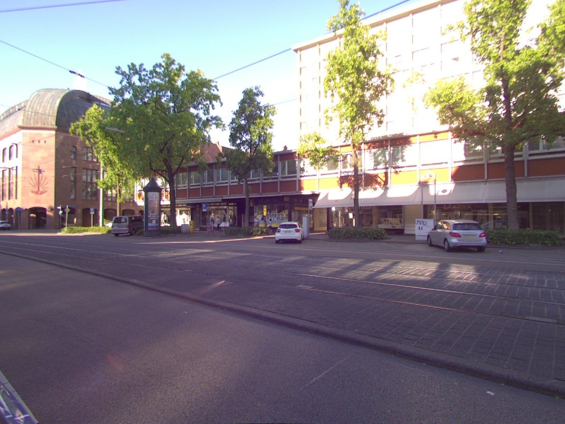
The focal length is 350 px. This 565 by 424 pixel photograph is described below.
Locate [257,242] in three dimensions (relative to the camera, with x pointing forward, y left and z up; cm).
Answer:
(2597, 182, -220)

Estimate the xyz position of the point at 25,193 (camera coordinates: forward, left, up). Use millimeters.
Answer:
(55408, 41190, 2869)

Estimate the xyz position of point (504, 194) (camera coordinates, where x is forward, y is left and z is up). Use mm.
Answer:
(23503, -14545, 1104)

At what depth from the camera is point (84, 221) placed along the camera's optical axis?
63263 millimetres

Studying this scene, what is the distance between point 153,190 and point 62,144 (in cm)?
3696

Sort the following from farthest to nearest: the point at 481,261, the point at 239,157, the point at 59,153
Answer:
the point at 59,153
the point at 239,157
the point at 481,261

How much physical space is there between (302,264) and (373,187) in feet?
65.8

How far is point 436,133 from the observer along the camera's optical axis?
87.4ft

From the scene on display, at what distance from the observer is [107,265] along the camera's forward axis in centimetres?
1023

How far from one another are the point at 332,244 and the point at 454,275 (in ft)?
47.6

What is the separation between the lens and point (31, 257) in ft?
42.3

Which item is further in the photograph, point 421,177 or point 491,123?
point 421,177

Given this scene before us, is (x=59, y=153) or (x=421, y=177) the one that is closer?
(x=421, y=177)

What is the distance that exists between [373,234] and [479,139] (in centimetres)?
896

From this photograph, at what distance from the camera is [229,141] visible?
31744 millimetres

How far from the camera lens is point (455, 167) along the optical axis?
25909 millimetres

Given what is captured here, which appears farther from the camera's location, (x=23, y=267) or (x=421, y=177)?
(x=421, y=177)

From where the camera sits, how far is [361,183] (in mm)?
30148

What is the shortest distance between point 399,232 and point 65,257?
25001 millimetres

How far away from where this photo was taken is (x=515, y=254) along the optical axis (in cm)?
1657

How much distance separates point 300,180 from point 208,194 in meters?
12.4

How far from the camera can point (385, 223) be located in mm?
31838

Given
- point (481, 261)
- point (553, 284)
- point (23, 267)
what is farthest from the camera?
point (481, 261)
